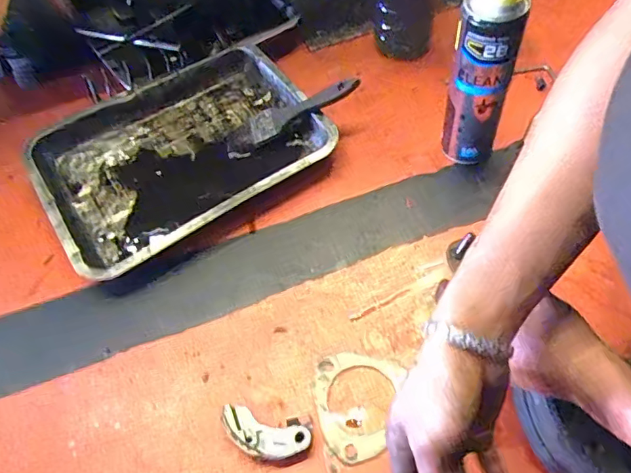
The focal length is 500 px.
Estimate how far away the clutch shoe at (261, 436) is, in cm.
44.9
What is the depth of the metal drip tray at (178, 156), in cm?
62.6
